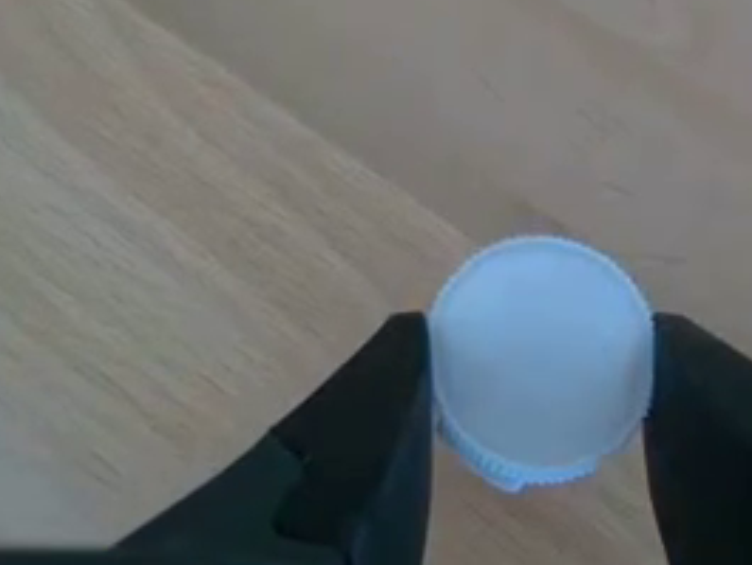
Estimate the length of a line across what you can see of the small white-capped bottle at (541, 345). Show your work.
True size ~ 2.7 cm
Endpoints: (534, 235), (551, 485)
Size in pixels = sqrt((551 - 534)**2 + (485 - 235)**2) = 251 px
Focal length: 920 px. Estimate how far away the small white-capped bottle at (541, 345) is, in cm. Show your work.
Distance from the camera = focal length * true size / size in pixels = 920 * 2.7 / 251 = 9.9 cm
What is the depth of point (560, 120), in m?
0.213
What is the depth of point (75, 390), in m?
0.150
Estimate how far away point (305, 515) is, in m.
0.059
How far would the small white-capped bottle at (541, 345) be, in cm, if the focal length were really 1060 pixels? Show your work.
Distance from the camera = focal length * true size / size in pixels = 1060 * 2.7 / 251 = 11.4 cm
